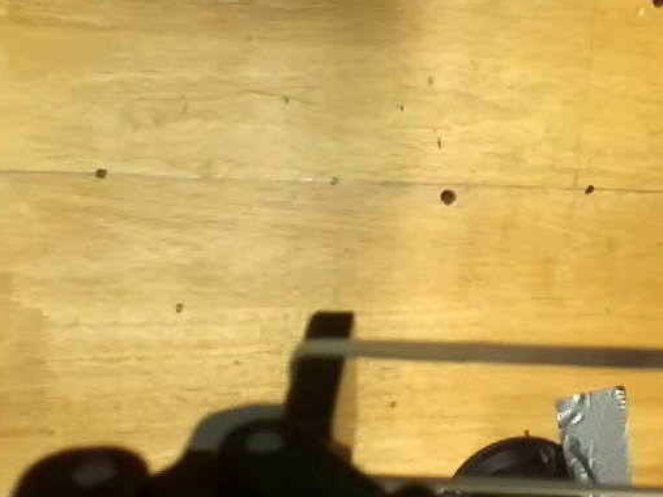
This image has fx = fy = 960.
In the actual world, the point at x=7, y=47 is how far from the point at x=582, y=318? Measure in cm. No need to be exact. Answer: 37
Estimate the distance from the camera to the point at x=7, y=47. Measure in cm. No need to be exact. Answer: 51
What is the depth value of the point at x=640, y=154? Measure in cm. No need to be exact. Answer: 58
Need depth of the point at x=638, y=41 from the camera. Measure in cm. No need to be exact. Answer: 56
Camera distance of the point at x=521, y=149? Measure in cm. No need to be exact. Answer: 57
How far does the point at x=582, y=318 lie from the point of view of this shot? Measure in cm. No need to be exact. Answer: 60
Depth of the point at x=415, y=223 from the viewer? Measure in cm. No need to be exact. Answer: 57
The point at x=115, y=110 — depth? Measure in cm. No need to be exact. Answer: 53
